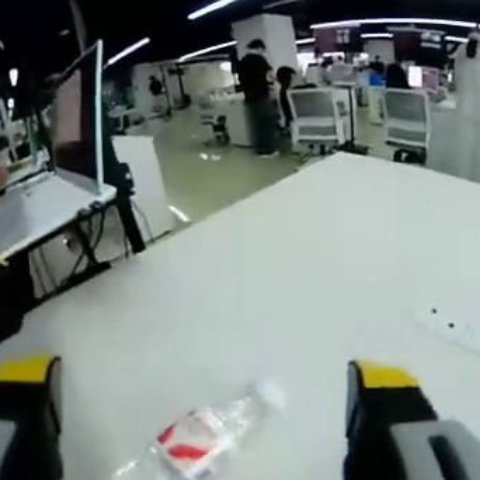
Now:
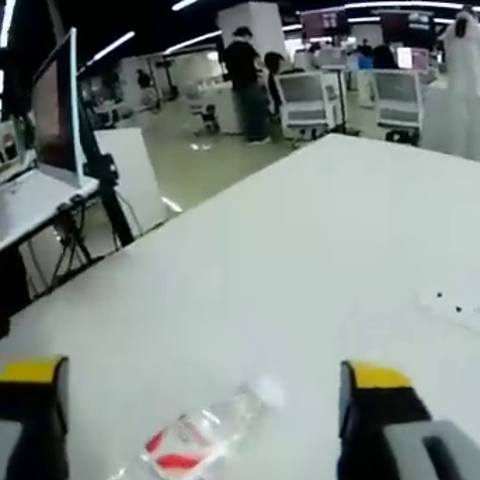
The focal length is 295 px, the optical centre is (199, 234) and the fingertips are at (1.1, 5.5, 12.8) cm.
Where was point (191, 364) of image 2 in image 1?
[198, 366]
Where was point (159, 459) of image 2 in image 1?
[170, 449]
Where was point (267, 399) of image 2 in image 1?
[270, 400]
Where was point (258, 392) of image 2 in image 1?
[263, 394]
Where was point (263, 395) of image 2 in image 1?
[267, 396]
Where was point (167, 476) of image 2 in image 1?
[178, 465]
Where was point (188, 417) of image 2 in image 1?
[197, 413]
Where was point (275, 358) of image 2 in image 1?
[278, 364]
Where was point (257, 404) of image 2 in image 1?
[260, 405]
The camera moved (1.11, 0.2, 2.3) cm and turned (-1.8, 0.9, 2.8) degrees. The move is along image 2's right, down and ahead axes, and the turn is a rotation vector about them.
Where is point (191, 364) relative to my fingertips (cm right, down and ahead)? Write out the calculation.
Same point in image 1: (198, 366)
Lens distortion: too large to triangulate
Depth by eye: about 29.4 cm
Right of the camera: about -0.9 cm
Down from the camera: about 14.0 cm
From the fingertips = (right, down, depth) - fingertips = (-0.9, 14.0, 29.4) - (1.1, 5.5, 12.8) = (-2.0, 8.5, 16.6) cm
Would the fingertips close on that exact spot? no
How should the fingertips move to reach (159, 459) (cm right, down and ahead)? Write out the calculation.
Same point in image 1: (170, 449)
Lens distortion: too large to triangulate
Depth by eye: about 16.0 cm
Right of the camera: about -2.8 cm
Down from the camera: about 15.8 cm
From the fingertips = (right, down, depth) - fingertips = (-2.8, 15.8, 16.0) - (1.1, 5.5, 12.8) = (-3.9, 10.3, 3.2) cm
Would the fingertips close on that exact spot? no
